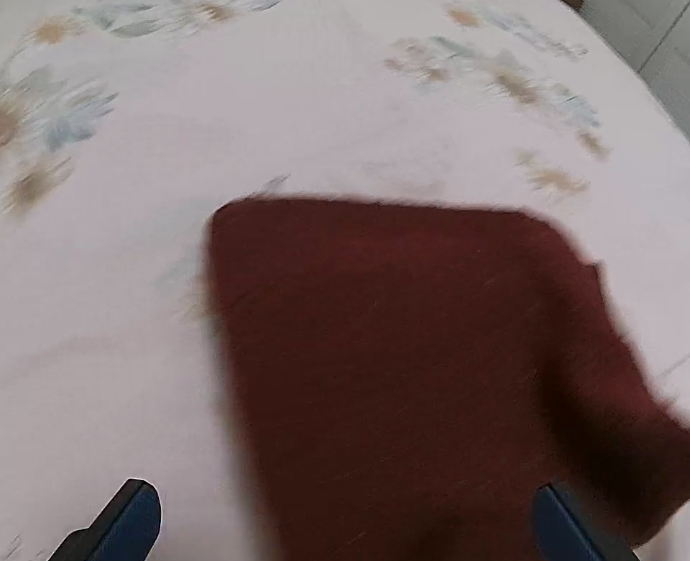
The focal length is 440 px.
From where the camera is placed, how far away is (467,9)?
591 millimetres

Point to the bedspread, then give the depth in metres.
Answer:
[66,316], 0.224 metres

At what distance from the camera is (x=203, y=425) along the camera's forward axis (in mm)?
213

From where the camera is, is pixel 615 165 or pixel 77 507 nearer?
pixel 77 507

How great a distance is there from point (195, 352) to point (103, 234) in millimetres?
106

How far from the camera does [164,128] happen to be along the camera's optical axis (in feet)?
1.032

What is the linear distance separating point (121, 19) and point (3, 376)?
1.428ft

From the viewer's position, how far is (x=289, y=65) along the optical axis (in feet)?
1.279

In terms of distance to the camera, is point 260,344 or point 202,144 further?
point 202,144

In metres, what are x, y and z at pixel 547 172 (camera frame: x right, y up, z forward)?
(0.193, 0.110, 0.385)

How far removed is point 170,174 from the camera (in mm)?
290

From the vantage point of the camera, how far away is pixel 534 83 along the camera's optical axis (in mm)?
491

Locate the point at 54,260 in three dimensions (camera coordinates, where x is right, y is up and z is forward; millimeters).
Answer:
(-186, 20, 239)

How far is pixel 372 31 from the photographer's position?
46.3 cm

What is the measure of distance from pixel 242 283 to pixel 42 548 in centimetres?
18.7

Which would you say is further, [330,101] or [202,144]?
[330,101]

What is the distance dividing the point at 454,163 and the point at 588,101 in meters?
0.335

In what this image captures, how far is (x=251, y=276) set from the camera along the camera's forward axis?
24.1 centimetres
